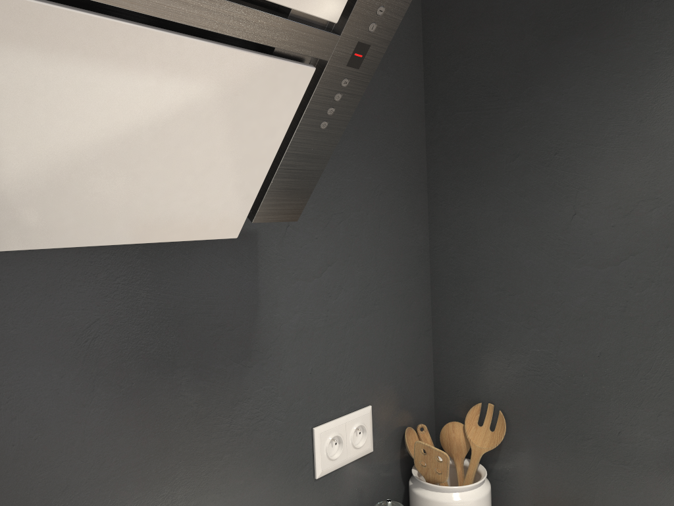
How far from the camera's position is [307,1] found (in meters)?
0.57

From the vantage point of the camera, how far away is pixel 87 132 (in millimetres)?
519

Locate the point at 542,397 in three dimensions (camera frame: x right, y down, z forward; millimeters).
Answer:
(369, 260, 1051)

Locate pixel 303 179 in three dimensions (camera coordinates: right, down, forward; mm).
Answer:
(-43, -95, 752)

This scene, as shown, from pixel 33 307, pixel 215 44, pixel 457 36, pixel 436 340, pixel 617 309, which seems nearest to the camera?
pixel 215 44

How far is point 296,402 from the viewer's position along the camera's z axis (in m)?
0.92

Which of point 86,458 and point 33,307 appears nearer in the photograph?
point 33,307

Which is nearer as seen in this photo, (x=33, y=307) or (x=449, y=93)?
(x=33, y=307)

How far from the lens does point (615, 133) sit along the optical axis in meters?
0.94

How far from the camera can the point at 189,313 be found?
779 millimetres

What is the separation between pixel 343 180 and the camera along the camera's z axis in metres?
1.00

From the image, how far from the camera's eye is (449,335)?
1175 mm

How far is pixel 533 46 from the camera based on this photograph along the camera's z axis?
1021 millimetres

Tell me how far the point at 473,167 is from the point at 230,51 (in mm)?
668

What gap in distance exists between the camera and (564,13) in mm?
982

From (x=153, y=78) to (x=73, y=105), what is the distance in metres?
0.07

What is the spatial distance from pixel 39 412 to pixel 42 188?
26 centimetres

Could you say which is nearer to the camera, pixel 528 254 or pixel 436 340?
pixel 528 254

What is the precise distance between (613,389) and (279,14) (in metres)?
0.79

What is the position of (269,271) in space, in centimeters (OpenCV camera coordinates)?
(-10, 3, 88)

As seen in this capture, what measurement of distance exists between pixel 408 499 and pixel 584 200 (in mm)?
653

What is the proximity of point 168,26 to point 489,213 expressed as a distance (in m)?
0.73

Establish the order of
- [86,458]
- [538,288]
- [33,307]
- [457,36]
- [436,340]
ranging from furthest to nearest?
[436,340] → [457,36] → [538,288] → [86,458] → [33,307]
